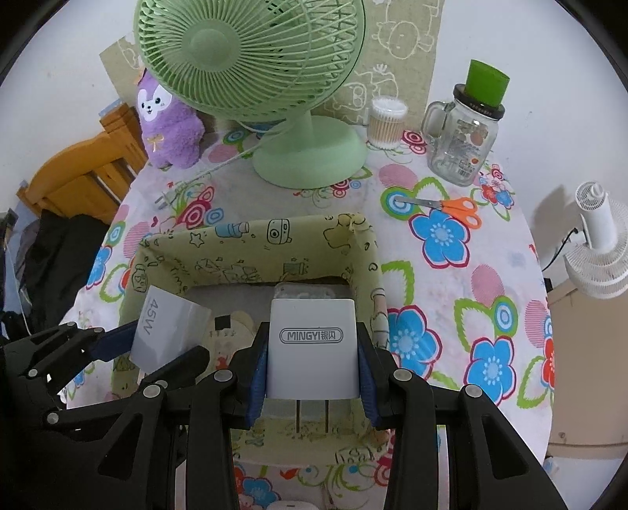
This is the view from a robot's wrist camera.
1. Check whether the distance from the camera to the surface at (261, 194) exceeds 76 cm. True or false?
False.
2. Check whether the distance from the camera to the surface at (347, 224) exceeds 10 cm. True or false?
True.
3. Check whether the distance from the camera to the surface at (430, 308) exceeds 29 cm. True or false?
False.
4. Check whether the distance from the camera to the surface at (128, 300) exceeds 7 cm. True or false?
True.
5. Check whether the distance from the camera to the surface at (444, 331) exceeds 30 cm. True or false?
False.
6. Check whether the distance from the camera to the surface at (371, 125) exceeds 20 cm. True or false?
True.
